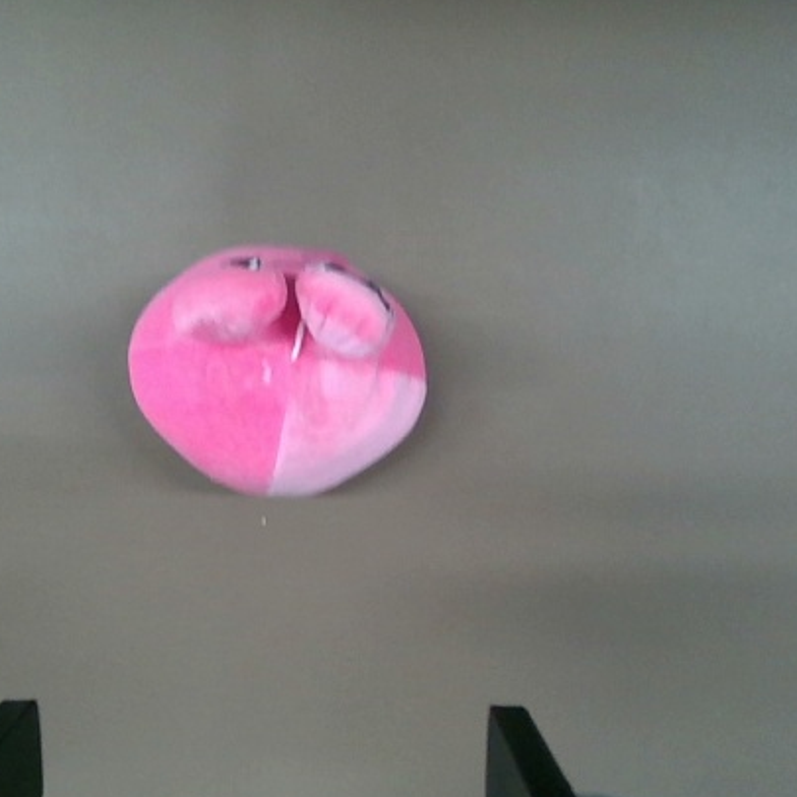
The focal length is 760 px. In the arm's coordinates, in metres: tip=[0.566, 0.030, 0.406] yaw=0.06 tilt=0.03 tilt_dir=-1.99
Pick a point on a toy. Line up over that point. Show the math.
Toy: at (274, 365)
Spot straight below the gripper: (305, 477)
Error right in the picture ≈ -0.015 m
Error up in the picture ≈ 0.069 m
Picture right, in the arm's axes = (cos(yaw), sin(yaw)) = (cos(0.06), sin(0.06)) = (0.998, 0.060)
Picture up, in the arm's axes = (-sin(yaw), cos(yaw)) = (-0.060, 0.998)
Move = error right × picture right + error up × picture up = -0.015 × (0.998, 0.060) + 0.069 × (-0.060, 0.998) = (-0.019, 0.068) m
New position = tip + move = (0.566, 0.030) + (-0.019, 0.068) = (0.547, 0.098) m
Distance to move = √((-0.019)² + 0.068²) = 0.071 m
Lined up already (within 0.02 m)? 0.071 ≥ 0.02, so no
